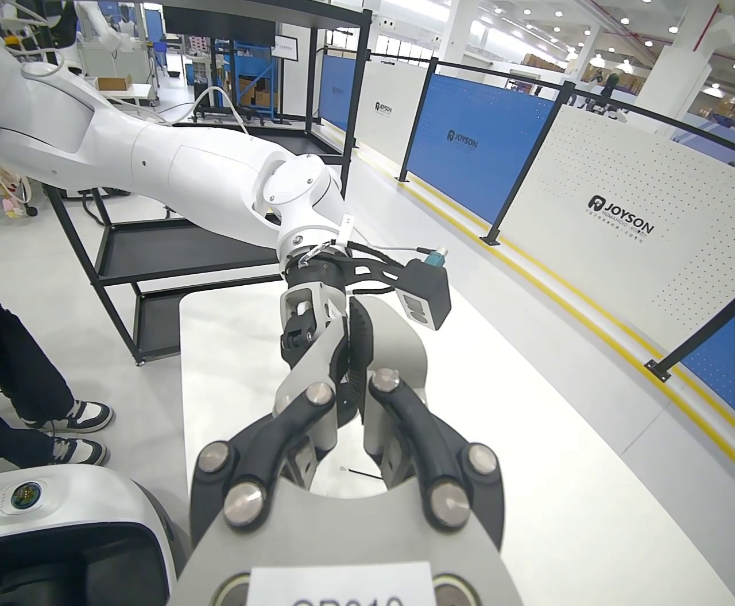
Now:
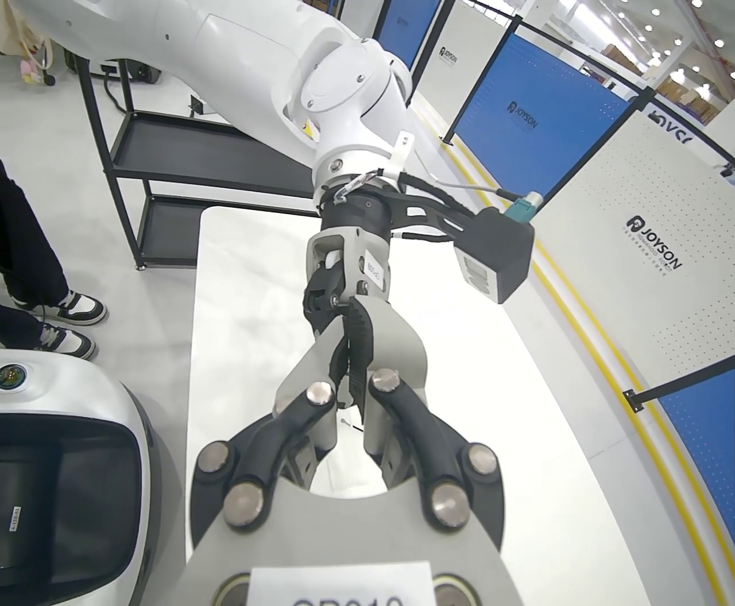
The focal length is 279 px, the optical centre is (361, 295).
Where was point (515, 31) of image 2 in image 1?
[435, 71]
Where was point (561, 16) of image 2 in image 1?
[476, 44]
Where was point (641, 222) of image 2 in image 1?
[601, 201]
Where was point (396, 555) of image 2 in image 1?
on the gripper
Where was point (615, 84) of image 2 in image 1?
[540, 88]
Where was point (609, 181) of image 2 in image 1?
[558, 172]
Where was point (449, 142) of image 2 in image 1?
[404, 180]
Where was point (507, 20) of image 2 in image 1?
[427, 64]
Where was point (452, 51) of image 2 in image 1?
[386, 104]
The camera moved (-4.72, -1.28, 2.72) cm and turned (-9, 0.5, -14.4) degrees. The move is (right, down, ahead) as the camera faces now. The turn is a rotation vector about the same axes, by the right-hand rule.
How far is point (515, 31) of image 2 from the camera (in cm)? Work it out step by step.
Match in image 1: (435, 71)
Lens distortion: too large to triangulate
Estimated depth ≈ 172.4 cm
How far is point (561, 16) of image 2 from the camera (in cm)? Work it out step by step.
Match in image 1: (476, 44)
Lens distortion: too large to triangulate
Estimated depth ≈ 226.1 cm
